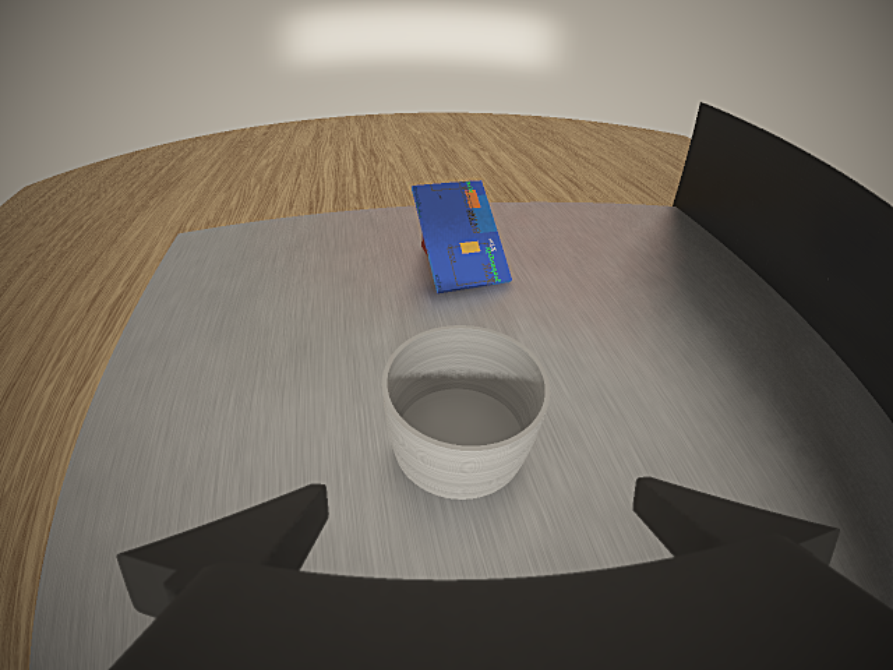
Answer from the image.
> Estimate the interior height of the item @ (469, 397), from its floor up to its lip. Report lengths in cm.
8
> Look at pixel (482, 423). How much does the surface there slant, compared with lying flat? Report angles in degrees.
0
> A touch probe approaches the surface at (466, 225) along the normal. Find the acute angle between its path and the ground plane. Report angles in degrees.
53
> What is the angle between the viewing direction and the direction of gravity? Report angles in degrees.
49
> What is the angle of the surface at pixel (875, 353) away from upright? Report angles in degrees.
0
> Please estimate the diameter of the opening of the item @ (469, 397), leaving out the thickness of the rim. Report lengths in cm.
12
